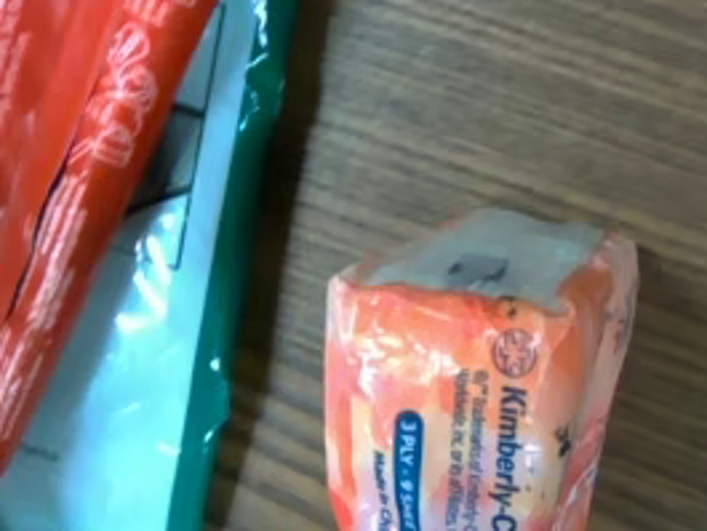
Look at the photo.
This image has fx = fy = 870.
Depth to the point at (337, 76), please.
roughly 13.0 centimetres
Determine whether the point at (25, 358) is located at a distance greater than 10 centimetres from the camera. (Y/N)
Y
How far is the point at (537, 446) from where the picture was taken?
roughly 7.5 centimetres
Tell me if the point at (172, 340) is nearer to the camera than 5.4 centimetres. (Y/N)
N
Distance of the point at (241, 166) from the lens?
roughly 12.7 centimetres
Which sits further from the lens, the point at (310, 380) or the point at (513, 254)?
the point at (310, 380)
